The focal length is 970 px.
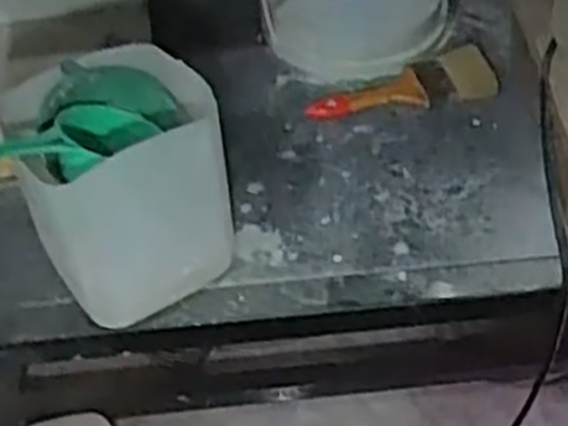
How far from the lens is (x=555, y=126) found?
888mm

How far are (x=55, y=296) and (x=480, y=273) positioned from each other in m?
0.369

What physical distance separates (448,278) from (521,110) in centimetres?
21.6

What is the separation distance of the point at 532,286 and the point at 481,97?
0.231 m

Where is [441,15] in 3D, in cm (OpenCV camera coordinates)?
(16.7, -21.0, 102.6)

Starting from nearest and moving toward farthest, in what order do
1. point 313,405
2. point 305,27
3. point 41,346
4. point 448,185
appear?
point 41,346
point 448,185
point 305,27
point 313,405

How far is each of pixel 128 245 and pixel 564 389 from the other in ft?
2.926

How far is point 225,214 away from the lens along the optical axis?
30.81 inches

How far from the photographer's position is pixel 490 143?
955 mm

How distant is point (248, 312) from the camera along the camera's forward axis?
2.684 ft

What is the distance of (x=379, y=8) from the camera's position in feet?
3.385

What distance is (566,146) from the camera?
0.855 meters

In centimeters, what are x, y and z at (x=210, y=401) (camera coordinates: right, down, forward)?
(-10.4, 26.9, 137.9)

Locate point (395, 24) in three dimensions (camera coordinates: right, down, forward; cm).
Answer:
(11.8, -20.0, 102.6)

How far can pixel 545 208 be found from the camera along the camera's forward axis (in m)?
0.889

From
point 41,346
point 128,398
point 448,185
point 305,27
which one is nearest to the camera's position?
point 41,346

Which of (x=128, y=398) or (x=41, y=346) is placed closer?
(x=41, y=346)

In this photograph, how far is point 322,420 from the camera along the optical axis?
149.4cm

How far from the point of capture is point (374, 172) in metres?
0.925

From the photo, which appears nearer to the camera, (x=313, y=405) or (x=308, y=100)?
(x=308, y=100)

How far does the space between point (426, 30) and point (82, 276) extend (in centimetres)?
45.8

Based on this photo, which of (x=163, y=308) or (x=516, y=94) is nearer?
(x=163, y=308)

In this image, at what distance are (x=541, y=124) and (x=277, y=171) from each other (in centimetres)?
26.1
